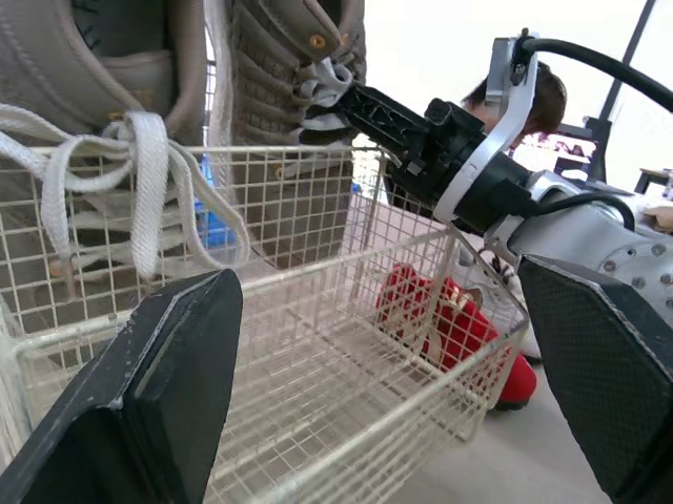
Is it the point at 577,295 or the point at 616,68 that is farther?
the point at 616,68

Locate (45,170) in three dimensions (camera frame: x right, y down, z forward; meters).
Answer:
(-0.109, -0.028, 0.156)

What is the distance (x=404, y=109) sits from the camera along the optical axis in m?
0.25

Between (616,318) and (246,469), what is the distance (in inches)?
9.71

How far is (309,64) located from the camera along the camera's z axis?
9.19 inches

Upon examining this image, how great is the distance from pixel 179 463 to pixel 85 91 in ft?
0.53

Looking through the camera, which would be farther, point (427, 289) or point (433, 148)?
point (427, 289)

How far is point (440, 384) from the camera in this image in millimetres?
185

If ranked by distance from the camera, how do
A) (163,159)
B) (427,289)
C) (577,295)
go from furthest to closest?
(427,289) > (163,159) > (577,295)

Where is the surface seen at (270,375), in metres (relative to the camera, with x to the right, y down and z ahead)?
(-0.055, 0.104, 0.338)

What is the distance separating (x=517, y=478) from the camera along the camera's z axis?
0.28 meters

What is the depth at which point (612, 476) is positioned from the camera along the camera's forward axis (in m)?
0.07

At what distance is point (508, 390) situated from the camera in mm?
331

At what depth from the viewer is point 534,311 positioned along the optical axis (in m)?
0.09

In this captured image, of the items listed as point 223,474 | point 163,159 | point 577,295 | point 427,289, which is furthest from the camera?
point 427,289

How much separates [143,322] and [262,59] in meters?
0.20

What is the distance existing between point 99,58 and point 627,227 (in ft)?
0.84

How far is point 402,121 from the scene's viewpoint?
0.25 metres

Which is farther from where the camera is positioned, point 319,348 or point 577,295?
point 319,348

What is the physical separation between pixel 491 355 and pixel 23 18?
27.0 cm

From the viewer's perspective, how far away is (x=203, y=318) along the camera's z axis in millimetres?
71

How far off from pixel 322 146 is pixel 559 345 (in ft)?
0.67

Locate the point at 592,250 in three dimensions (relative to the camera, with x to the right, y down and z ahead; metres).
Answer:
(0.125, 0.002, 0.207)
